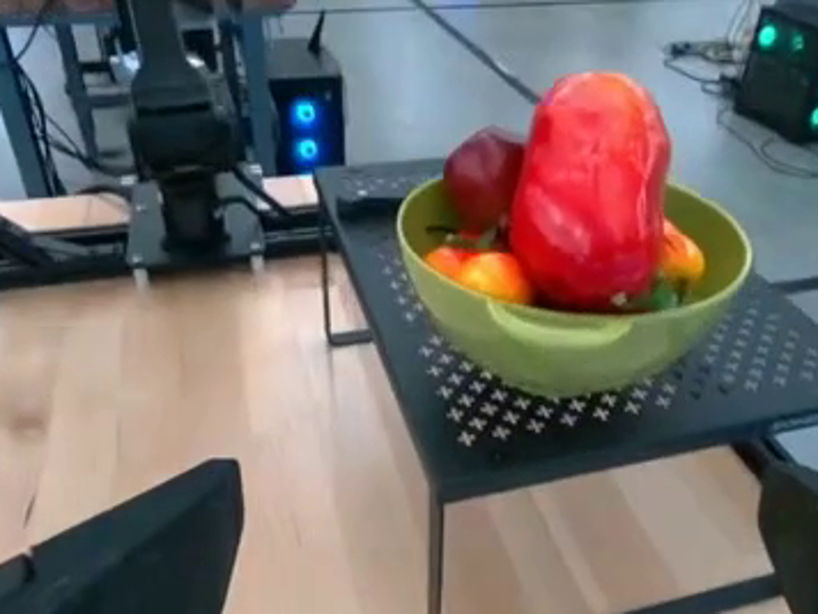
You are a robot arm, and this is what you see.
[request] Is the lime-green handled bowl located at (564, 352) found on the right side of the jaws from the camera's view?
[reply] yes
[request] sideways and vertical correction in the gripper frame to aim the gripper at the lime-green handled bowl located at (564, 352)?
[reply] 3.4 cm to the right, 3.4 cm down
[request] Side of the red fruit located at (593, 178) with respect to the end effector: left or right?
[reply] right
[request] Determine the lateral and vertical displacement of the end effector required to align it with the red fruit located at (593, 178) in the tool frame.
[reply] 4.5 cm to the right, 2.6 cm up
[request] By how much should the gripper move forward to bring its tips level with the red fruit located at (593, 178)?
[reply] 18.1 cm
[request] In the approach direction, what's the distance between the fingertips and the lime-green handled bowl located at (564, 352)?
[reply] 15.9 cm
